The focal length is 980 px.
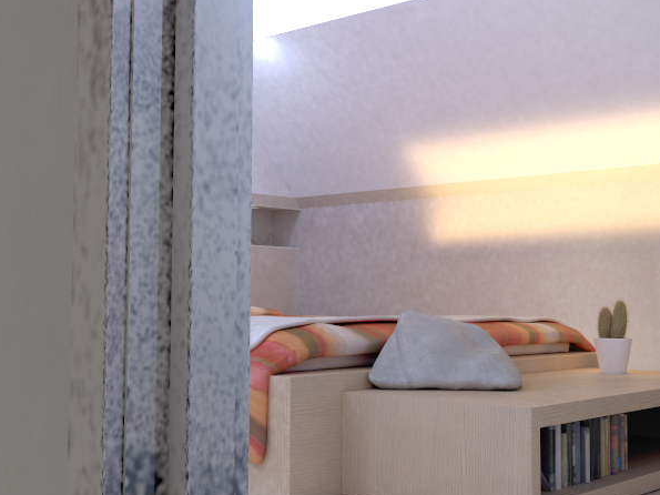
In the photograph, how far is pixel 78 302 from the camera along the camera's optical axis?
1122 mm

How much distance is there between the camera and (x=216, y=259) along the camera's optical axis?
1.15 meters

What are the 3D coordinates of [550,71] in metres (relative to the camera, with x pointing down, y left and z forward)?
(-0.93, -1.17, 5.17)

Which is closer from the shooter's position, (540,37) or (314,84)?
(540,37)

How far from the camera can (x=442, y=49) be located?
17.9ft

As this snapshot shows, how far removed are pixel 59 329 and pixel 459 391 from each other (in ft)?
5.52

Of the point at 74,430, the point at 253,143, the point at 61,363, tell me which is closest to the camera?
the point at 74,430

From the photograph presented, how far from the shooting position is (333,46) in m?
5.86

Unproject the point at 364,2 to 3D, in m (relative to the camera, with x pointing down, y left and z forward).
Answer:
(-1.38, -0.19, 5.51)

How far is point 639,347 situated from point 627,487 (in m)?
2.62

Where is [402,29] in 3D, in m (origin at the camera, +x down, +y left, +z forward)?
(-1.22, -0.41, 5.50)

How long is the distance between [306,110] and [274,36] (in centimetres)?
55

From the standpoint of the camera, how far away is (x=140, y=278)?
1.12 m

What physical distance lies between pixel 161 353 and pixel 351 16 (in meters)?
4.73

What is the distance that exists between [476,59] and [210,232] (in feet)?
14.6

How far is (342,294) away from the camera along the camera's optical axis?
6.81m

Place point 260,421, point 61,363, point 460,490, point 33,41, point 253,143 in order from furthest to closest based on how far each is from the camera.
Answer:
point 253,143 > point 260,421 > point 460,490 > point 33,41 > point 61,363

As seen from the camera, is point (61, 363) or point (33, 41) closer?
point (61, 363)

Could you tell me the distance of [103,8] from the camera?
1.11 meters

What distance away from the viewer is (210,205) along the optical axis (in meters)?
1.15

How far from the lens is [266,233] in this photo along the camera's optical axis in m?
7.28

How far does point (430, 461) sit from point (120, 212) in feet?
5.77
